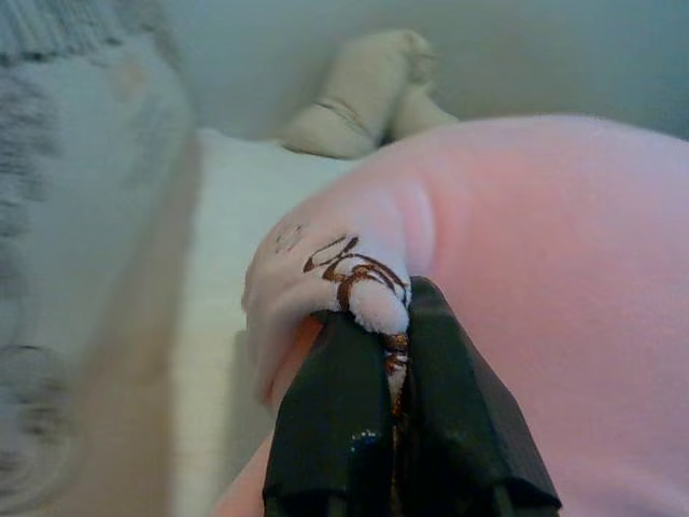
Is the surface at (x=427, y=58) nearer to the point the photo was taken from than the surface at (x=18, y=438)? no
Estimate depth: the surface at (x=545, y=203). Report lengths in m. No need to be exact. 0.12
Which object has the greater depth, the surface at (x=220, y=169) or the surface at (x=547, y=294)? surface at (x=220, y=169)
So how far away from us is the surface at (x=532, y=387) in this picture? Report lengths in m. No need to be exact. 0.09
